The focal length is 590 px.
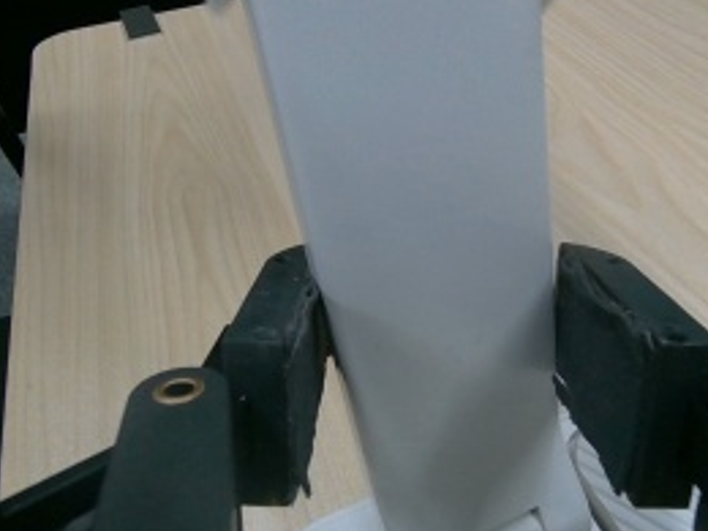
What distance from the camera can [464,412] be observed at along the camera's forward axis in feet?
0.270

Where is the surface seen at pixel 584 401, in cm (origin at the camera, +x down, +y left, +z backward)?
(1.9, -3.1, -7.9)

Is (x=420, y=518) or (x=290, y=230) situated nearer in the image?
(x=420, y=518)

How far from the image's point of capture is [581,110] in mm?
283

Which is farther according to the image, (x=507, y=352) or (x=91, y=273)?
(x=91, y=273)

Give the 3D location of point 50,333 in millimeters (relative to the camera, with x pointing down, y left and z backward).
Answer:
(23, 104, -211)

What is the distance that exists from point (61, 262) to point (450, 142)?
208mm

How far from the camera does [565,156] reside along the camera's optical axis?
0.258 metres

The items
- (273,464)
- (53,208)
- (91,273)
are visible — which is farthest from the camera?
(53,208)

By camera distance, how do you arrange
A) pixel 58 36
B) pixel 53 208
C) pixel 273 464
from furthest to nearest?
pixel 58 36 → pixel 53 208 → pixel 273 464

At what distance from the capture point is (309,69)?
0.065m

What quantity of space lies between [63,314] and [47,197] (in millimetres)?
75

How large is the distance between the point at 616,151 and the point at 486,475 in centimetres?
21.4

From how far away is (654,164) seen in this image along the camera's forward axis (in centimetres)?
24.9

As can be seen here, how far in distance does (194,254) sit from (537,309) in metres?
0.175

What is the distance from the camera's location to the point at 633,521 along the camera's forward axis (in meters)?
0.123

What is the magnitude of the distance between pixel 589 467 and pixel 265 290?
0.294 ft

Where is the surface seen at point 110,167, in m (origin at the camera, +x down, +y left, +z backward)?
(-0.045, 0.112, -0.278)

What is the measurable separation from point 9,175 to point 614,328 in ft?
5.217

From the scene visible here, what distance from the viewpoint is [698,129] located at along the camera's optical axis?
0.265 m

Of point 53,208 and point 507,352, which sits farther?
point 53,208

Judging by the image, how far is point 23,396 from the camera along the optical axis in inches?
7.59

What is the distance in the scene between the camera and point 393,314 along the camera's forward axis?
0.076 m
